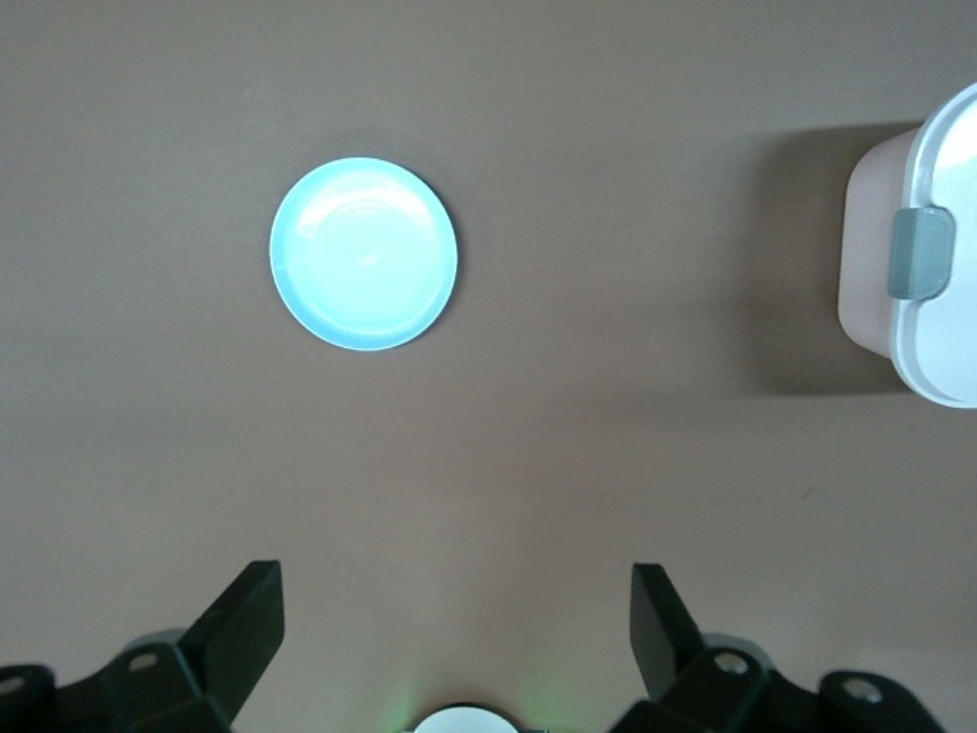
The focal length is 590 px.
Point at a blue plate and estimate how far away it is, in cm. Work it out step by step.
Pixel: (364, 248)
Edge pixels: (364, 158), (364, 350)
Size in the image = 350 - 158 = 192 px
True size ≈ 18.4 cm
Distance = focal length × true size / size in the image = 590 × 18.4 / 192 = 56.5 cm
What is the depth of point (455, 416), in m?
0.623
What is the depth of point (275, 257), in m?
0.578
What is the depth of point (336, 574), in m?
0.673
